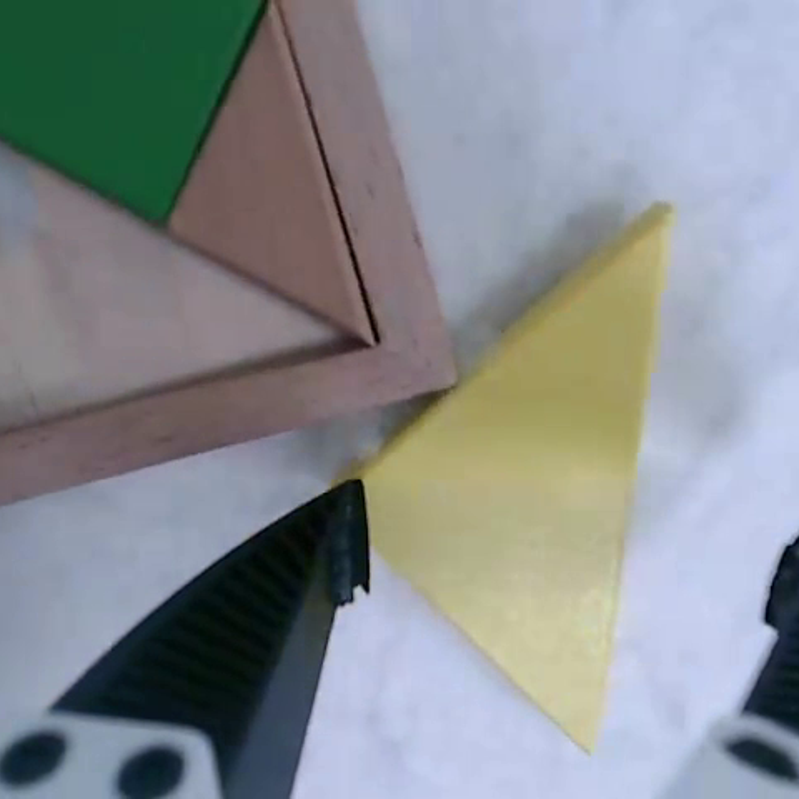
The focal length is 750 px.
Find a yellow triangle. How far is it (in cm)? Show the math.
Pixel: (501, 495)
Edges: (392, 443), (633, 478)
Size in the image = sqrt((633 - 392)^2 + (478 - 443)^2) = 244 px
True size: about 4.2 cm
Depth = focal length * true size / size in the image = 750 * 4.2 / 244 = 12.9 cm
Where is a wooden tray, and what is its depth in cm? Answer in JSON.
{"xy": [90, 350], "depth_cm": 13.1}
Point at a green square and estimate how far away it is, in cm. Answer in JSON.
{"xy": [105, 90], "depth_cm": 11.1}
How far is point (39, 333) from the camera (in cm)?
13.0
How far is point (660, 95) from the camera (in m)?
0.121
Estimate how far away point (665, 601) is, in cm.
14.2
